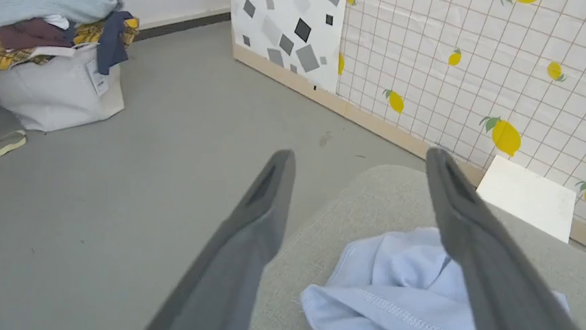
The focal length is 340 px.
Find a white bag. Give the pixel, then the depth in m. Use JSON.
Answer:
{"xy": [60, 94], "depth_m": 1.028}

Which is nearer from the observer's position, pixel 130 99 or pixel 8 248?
pixel 8 248

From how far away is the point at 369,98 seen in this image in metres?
1.08

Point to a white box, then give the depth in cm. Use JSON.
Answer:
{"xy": [527, 197], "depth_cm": 75.0}

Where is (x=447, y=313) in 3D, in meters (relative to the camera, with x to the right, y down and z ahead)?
(0.113, 0.109, 0.237)

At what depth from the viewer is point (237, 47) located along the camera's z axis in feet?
4.72

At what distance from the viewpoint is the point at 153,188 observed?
37.44 inches

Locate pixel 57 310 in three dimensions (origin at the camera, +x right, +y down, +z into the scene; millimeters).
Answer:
(-444, 275, 713)

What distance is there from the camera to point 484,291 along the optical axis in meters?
0.06

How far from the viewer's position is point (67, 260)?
791mm

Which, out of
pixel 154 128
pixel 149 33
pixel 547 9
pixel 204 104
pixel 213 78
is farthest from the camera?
pixel 149 33

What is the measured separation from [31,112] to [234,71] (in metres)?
0.69

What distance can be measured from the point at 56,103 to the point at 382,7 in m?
0.98

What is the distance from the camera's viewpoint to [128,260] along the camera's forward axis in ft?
2.60

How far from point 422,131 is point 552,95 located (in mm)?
373

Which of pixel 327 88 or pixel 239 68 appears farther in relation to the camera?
pixel 239 68

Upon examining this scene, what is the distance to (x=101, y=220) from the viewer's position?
87.0 centimetres

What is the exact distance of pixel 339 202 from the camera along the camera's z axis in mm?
460

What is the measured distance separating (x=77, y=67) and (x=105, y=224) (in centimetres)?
46.7
